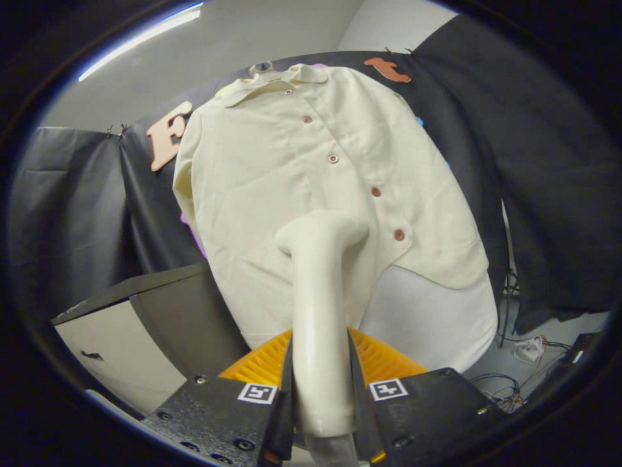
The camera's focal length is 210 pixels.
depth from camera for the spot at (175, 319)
16.8 centimetres
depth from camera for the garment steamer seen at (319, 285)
14.0 centimetres
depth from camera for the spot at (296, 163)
29.4 centimetres
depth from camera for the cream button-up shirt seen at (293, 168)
29.3 centimetres
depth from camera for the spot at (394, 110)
30.9 centimetres
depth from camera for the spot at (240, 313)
26.8 centimetres
